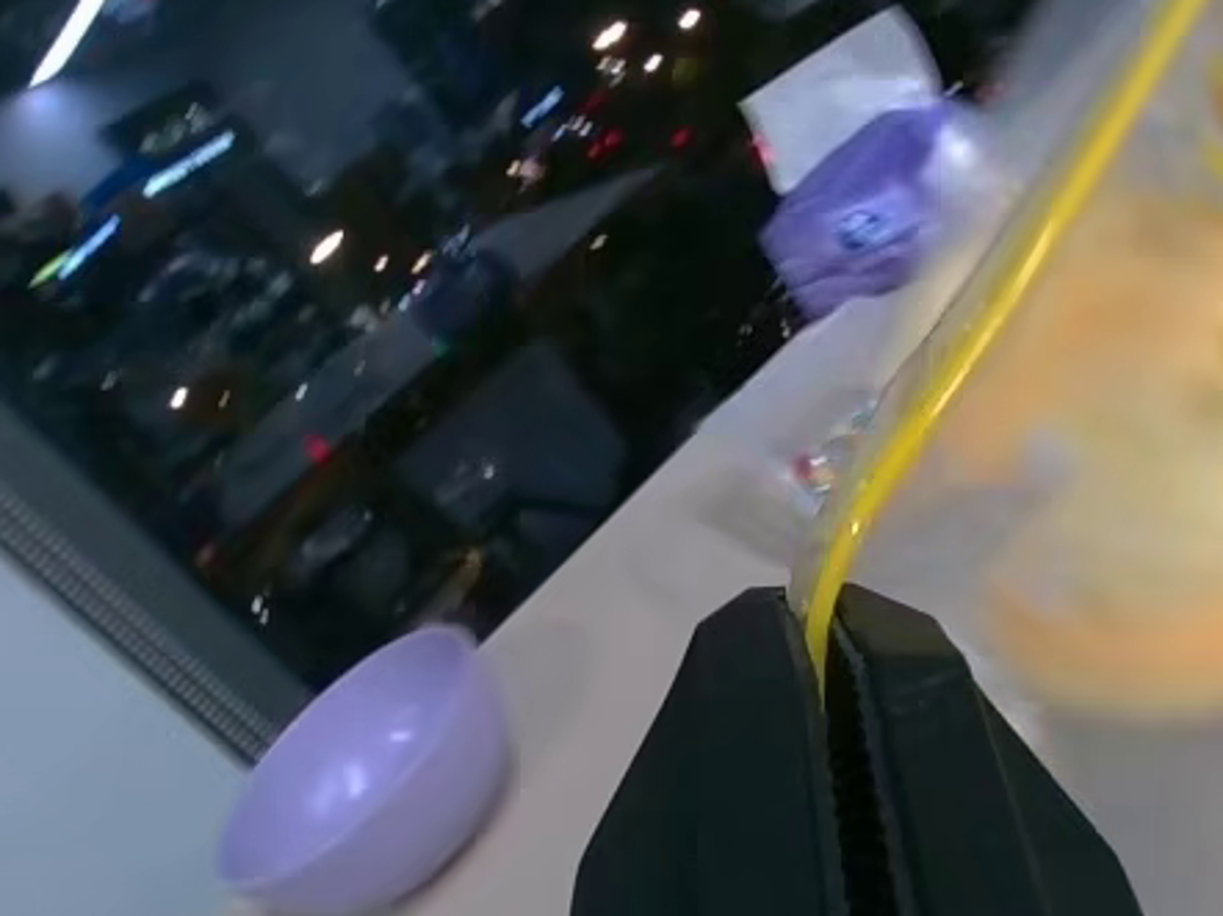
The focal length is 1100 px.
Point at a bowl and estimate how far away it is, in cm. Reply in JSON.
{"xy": [369, 839], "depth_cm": 39.8}
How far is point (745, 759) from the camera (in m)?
0.070
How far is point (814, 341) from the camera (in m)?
0.600
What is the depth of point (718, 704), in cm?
7.5
